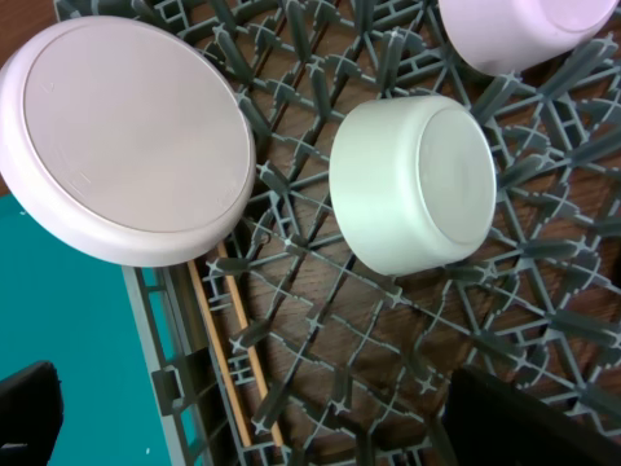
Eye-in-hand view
Across, is the white plate near x=127, y=143 bigger than 40 cm?
No.
Where along the depth axis is the white plate near x=127, y=143, counting from the camera, in cm?
26.5 cm.
